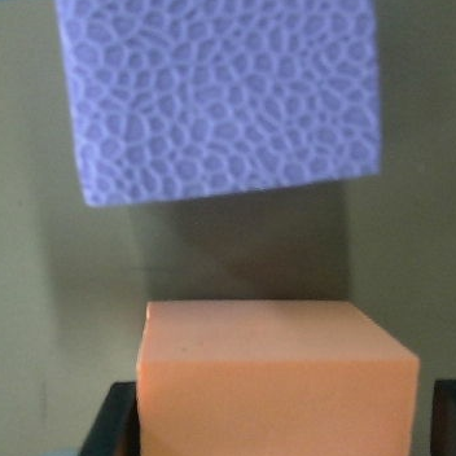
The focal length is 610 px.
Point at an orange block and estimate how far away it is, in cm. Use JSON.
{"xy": [276, 404], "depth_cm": 13.1}
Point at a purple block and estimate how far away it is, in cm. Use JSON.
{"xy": [222, 71], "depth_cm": 11.4}
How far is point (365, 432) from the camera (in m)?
0.13
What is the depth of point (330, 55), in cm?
11.4
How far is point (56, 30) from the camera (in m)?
0.17
